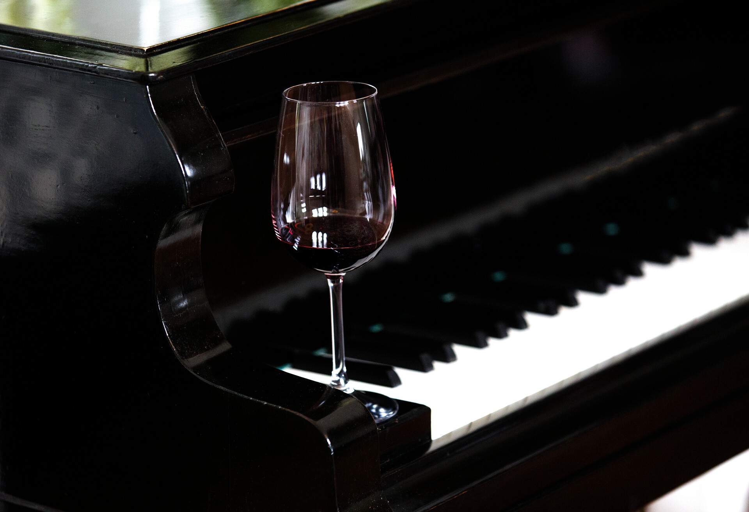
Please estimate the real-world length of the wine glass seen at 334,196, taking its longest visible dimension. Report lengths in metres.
0.21 m
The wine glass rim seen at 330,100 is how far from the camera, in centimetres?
109 cm
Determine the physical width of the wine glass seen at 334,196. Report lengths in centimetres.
8 cm
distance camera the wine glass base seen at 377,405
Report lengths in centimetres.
117 cm
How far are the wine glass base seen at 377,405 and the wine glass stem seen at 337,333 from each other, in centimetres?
8 cm
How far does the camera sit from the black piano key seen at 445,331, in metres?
1.33 m
